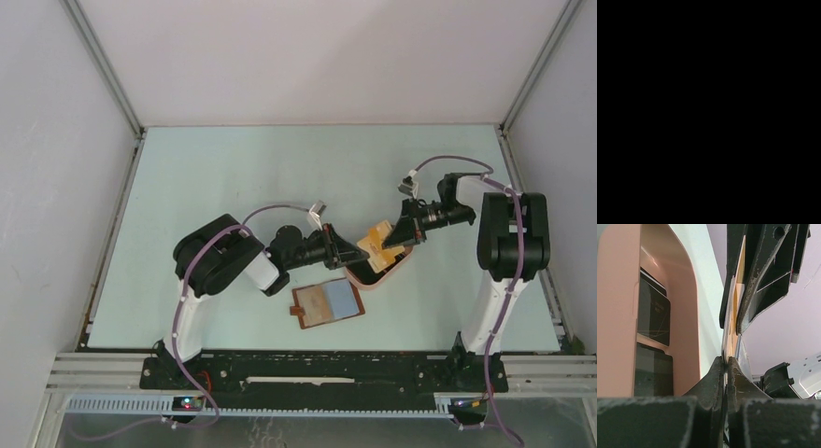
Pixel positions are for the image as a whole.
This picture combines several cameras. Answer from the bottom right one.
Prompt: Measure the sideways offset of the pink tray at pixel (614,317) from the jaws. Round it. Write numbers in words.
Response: left seven centimetres

